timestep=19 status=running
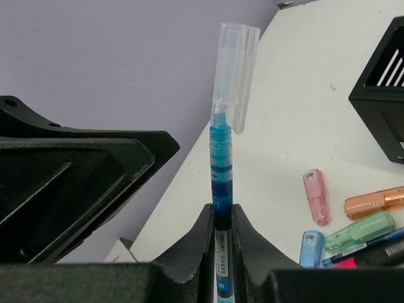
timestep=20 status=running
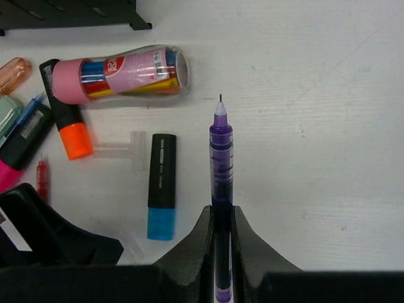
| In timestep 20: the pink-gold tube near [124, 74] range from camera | 11 in. |
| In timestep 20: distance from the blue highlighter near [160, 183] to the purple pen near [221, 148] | 8 in. |
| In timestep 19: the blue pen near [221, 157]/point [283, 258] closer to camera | Point [283, 258]. |
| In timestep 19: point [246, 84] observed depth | 5 in. |
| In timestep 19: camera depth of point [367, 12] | 22 in. |
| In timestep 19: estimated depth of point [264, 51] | 29 in. |
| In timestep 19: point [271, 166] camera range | 20 in. |
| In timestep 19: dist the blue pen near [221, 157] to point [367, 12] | 23 in. |
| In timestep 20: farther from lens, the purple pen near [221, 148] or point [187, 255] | The purple pen near [221, 148]. |
